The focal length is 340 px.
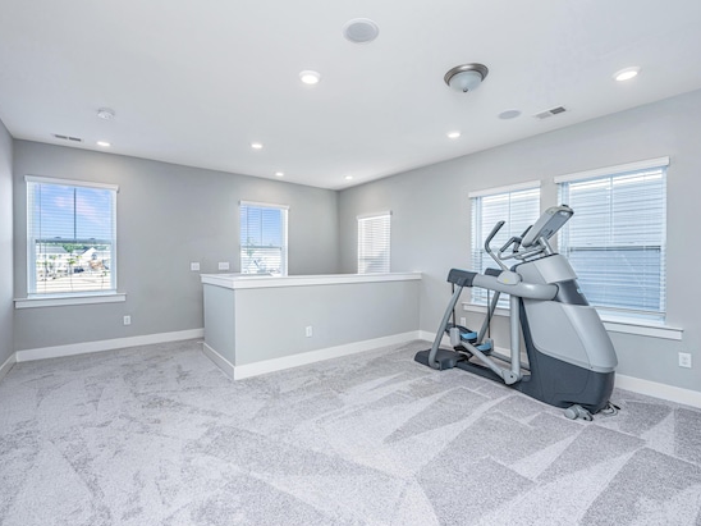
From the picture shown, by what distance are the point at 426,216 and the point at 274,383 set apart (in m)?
3.07

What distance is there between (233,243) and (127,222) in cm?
144

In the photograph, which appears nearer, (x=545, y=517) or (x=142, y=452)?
(x=545, y=517)

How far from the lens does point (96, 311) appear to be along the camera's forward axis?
4.44 metres

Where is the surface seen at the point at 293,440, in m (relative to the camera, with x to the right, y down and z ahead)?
(-0.38, 1.18, 2.29)

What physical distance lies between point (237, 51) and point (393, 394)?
2911 mm

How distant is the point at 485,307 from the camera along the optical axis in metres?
4.17

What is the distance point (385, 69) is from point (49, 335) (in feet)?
15.8

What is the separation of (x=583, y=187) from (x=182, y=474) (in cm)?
411

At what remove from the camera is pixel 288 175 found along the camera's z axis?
5.61 meters

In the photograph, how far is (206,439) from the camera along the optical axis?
2.30 m

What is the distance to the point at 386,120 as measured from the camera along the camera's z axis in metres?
3.40

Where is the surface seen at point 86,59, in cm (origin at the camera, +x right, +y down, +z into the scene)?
(-183, -141, 239)

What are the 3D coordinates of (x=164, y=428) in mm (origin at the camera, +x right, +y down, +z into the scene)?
(-1328, 1176, 2451)

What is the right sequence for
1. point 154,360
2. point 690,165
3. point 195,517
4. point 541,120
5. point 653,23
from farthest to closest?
point 154,360 → point 541,120 → point 690,165 → point 653,23 → point 195,517

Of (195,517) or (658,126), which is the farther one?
(658,126)

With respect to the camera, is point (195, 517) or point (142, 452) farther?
point (142, 452)

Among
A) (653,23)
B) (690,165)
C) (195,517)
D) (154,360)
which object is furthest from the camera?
(154,360)

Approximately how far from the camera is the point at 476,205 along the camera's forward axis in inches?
172

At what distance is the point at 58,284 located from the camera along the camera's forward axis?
14.0 feet

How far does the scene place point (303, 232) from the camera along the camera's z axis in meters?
6.23

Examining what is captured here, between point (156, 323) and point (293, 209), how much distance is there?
9.16ft

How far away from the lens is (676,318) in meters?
2.89
